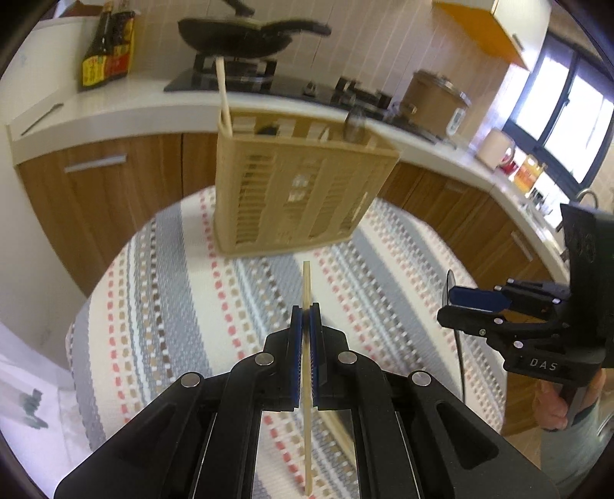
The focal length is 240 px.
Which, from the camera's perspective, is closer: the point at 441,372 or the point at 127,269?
the point at 127,269

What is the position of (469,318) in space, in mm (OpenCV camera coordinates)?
(115, 45, 133)

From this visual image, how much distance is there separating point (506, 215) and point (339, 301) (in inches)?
34.69

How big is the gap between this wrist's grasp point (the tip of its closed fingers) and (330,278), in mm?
150

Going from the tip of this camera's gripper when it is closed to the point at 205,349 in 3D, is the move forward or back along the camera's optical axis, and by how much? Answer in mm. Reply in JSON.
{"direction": "forward", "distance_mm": 55}

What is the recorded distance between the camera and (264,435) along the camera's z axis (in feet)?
0.500

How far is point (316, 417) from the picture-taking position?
0.173 meters

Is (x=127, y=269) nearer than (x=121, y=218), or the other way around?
(x=127, y=269)

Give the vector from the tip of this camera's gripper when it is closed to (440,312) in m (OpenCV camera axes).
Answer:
(0.101, 0.009, 0.023)

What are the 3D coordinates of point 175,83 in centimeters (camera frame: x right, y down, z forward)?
(-26.2, -34.1, 32.5)

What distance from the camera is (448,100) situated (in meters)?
0.626

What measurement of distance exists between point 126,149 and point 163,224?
0.189 m

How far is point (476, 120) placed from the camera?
93.0 cm

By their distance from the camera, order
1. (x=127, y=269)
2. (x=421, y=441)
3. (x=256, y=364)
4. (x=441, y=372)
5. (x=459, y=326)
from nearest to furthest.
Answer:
1. (x=421, y=441)
2. (x=256, y=364)
3. (x=459, y=326)
4. (x=127, y=269)
5. (x=441, y=372)

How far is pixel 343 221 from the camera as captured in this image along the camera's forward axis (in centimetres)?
28.3

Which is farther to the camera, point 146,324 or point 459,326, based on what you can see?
point 146,324

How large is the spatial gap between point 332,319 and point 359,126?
8.64 inches

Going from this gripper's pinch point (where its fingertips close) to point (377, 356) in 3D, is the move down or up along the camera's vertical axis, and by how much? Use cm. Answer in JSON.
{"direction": "down", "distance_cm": 7.4}

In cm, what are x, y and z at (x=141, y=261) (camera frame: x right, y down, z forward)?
(-18.1, 0.8, 21.4)

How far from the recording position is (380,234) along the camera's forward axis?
356mm

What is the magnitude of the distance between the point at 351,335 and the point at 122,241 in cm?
51.9

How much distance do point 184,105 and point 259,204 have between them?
0.752ft

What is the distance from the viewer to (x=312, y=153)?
0.588 feet

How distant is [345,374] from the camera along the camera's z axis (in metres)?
0.075

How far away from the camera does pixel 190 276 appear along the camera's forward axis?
8.86 inches

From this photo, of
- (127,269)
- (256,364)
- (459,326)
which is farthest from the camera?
(127,269)

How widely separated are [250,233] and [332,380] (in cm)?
18.7
